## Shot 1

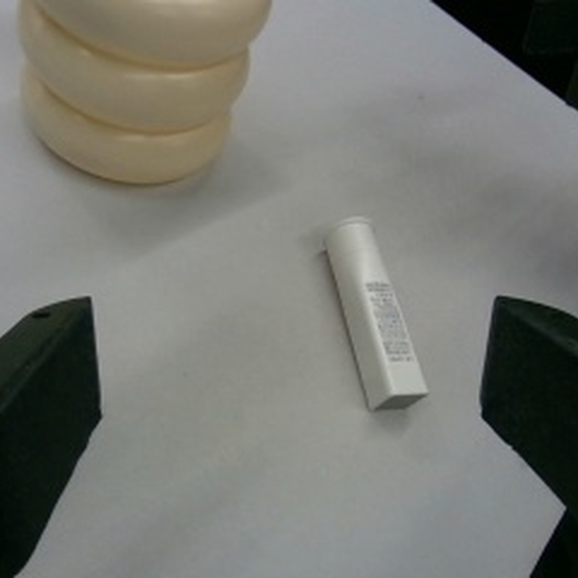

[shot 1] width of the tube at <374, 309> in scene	2.5cm
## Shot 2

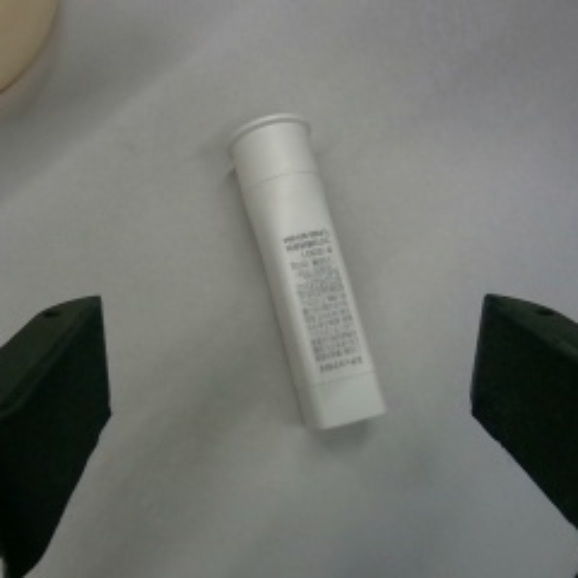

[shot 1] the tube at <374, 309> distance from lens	22.9cm
